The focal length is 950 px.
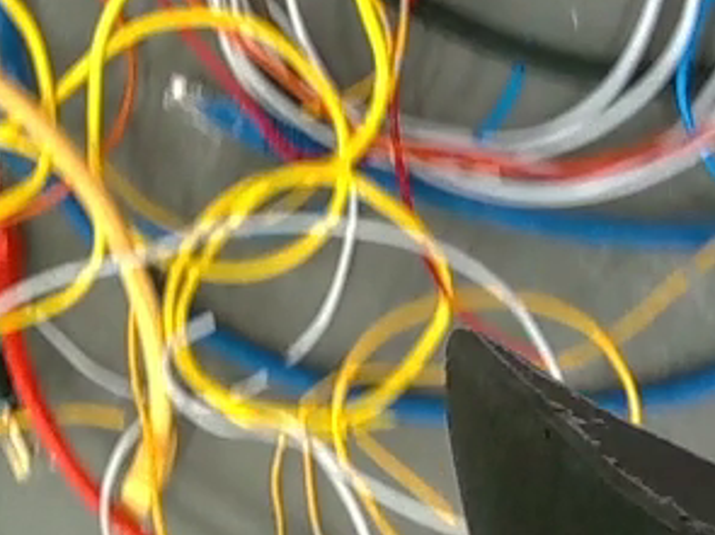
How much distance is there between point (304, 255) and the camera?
0.824 ft

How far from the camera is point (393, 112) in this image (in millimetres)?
234

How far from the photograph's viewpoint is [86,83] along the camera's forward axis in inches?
9.57

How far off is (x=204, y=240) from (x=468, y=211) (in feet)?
0.22

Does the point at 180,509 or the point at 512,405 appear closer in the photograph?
the point at 512,405

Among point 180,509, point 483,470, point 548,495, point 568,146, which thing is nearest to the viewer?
point 548,495

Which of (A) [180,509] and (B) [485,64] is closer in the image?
(B) [485,64]

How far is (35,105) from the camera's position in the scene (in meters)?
0.24

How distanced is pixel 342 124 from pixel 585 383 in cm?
9.3

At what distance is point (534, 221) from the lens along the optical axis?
0.788ft

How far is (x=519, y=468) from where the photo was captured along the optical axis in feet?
0.38

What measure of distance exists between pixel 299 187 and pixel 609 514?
16.1cm

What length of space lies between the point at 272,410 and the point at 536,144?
96 millimetres

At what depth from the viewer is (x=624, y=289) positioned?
24.8 cm

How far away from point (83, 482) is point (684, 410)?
0.16m

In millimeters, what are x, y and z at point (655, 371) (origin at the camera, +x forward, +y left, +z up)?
(253, -75, -26)

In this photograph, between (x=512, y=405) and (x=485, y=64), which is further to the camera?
(x=485, y=64)

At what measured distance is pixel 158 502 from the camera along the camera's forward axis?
0.26 m

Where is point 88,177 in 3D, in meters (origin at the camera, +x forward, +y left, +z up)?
(0.225, 0.066, 0.022)

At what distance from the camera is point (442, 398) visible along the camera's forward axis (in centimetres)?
25.9

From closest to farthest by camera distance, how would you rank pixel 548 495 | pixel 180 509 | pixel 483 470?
1. pixel 548 495
2. pixel 483 470
3. pixel 180 509

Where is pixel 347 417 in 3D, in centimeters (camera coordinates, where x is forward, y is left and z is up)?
(24.9, 0.3, -3.9)

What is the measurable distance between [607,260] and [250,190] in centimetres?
9.1
